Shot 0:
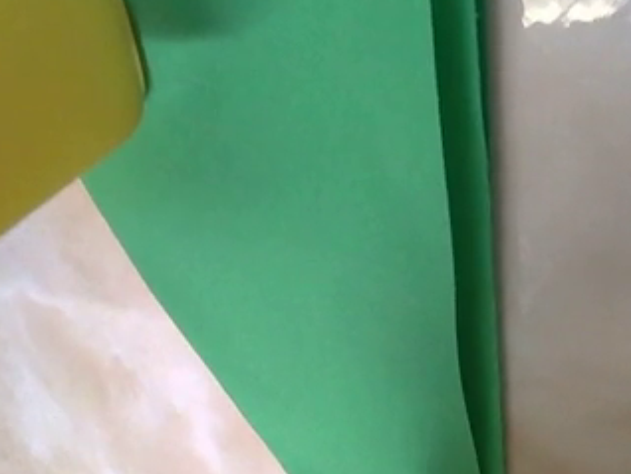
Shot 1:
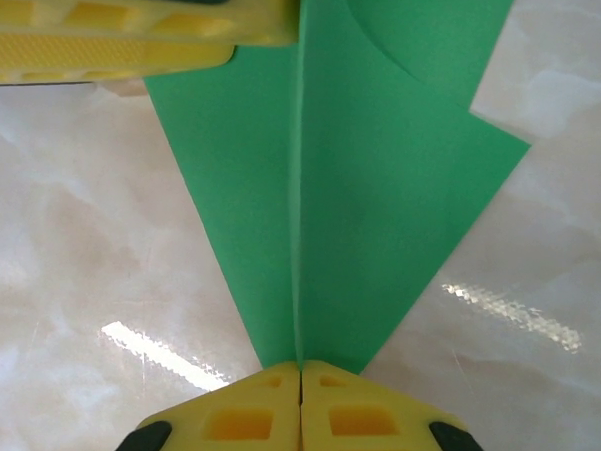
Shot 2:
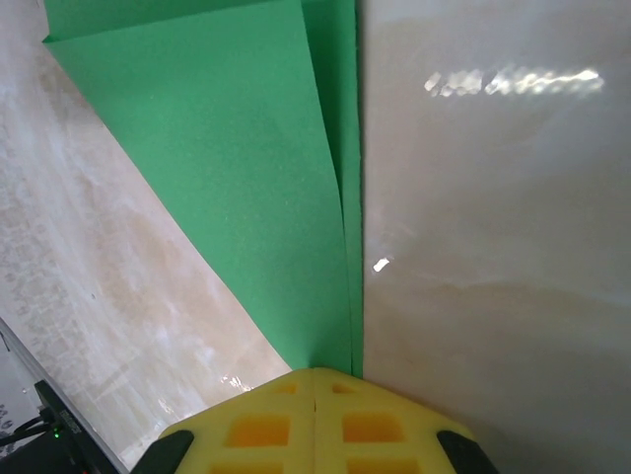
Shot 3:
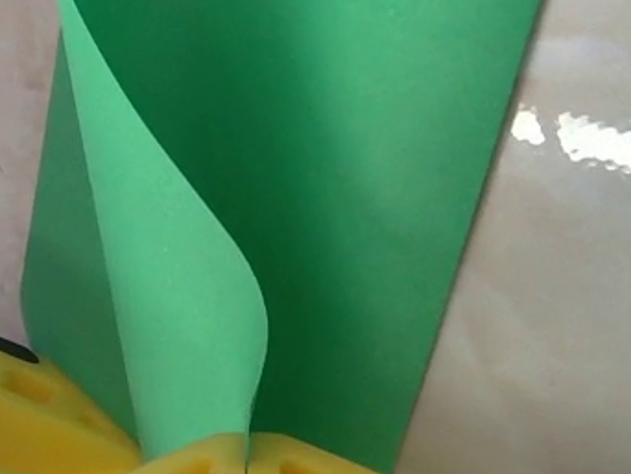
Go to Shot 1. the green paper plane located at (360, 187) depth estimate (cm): 9.0
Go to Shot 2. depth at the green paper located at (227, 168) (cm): 8.5
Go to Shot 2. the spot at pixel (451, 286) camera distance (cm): 6.1
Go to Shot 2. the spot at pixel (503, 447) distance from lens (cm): 6.5
